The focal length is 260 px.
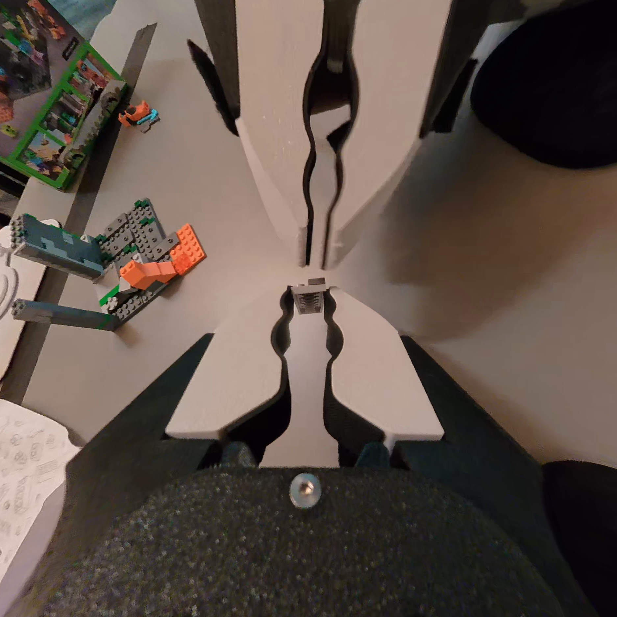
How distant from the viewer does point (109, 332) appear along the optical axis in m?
0.278

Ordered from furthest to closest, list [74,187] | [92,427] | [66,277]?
[74,187] > [66,277] > [92,427]

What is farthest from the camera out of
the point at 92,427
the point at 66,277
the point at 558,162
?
the point at 66,277

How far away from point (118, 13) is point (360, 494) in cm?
82.3

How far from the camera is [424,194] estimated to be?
20.3cm

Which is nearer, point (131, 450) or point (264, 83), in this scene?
point (131, 450)

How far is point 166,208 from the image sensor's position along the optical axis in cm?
30.0

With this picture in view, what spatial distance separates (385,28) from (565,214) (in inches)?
6.62

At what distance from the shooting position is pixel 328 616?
36 mm

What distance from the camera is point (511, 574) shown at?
0.040 meters

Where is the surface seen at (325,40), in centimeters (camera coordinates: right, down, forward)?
(0.5, -8.1, 8.0)

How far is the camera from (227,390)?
7.3 cm

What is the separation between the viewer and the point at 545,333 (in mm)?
155

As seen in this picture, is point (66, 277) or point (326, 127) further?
point (66, 277)

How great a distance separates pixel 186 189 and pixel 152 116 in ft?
0.505

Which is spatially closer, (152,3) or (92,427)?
(92,427)

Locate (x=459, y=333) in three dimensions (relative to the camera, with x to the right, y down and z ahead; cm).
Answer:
(9.8, 1.6, 17.0)

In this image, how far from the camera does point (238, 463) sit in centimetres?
5.6

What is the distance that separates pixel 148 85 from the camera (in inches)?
15.29

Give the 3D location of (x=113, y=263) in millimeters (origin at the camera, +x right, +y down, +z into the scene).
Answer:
(-218, -50, 296)

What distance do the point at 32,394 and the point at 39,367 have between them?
29mm

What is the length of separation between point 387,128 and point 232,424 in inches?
3.96

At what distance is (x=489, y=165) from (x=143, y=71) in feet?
1.664
